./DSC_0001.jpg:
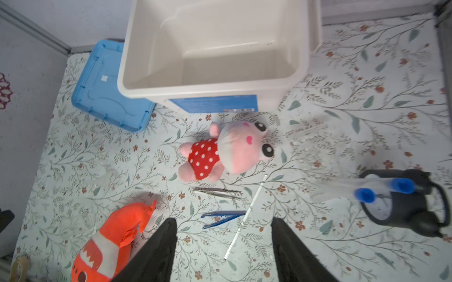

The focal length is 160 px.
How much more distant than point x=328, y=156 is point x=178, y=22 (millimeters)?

51 mm

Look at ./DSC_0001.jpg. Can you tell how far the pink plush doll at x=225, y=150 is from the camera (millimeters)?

317 mm

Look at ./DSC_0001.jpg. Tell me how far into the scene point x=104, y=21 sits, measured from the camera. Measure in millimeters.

517 mm

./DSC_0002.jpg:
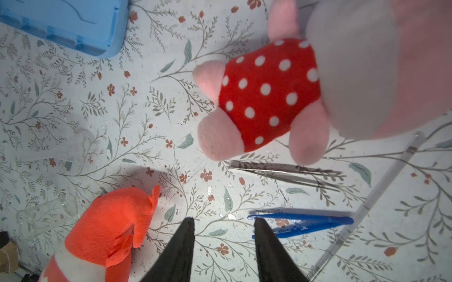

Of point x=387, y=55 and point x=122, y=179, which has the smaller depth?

point x=387, y=55

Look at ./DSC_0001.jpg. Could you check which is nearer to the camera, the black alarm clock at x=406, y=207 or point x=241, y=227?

the black alarm clock at x=406, y=207

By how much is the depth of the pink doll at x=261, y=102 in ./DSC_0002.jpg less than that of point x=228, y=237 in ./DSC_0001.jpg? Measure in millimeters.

241 mm

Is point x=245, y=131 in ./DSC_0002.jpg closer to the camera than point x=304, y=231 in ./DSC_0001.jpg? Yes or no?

yes

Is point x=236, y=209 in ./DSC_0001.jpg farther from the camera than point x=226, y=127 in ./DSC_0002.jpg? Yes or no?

yes

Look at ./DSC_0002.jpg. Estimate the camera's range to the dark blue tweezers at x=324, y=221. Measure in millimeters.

168 mm

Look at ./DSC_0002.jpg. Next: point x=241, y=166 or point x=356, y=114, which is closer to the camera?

point x=356, y=114

